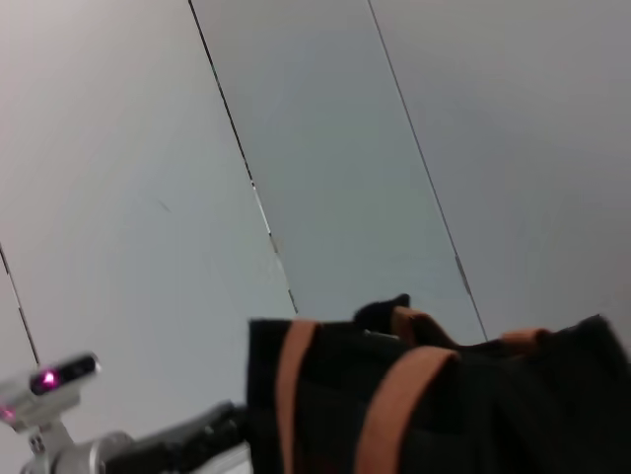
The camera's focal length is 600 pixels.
Is point 219,38 nearer to the camera than point 88,412, or the other way round? Answer in a sentence.
Answer: Out of point 88,412 and point 219,38, closest to the camera is point 88,412.
Kindly provide the distance between point 202,158 and point 266,259. Answer in a sentence.
Answer: The straight-line distance between point 202,158 and point 266,259 is 0.207 meters.
Say the depth of point 131,142. Answer in a sentence.
Answer: The distance between the lens and point 131,142 is 0.970 meters.
How far from the camera would you say point 202,158 is? Answer in a sentence.
Answer: The picture puts point 202,158 at a depth of 1.033 meters.
What depth would a depth sensor at the camera report for point 266,259? Answer in a sentence.
Answer: The camera is separated from point 266,259 by 1.060 meters.
Estimate the camera's range to point 53,58. Answer in a sentence.
Answer: As far as I can tell, point 53,58 is 0.928 meters from the camera.
In this picture, how far from the camera is point 205,348? Answer in a sentence.
Answer: Point 205,348 sits 0.969 meters from the camera.
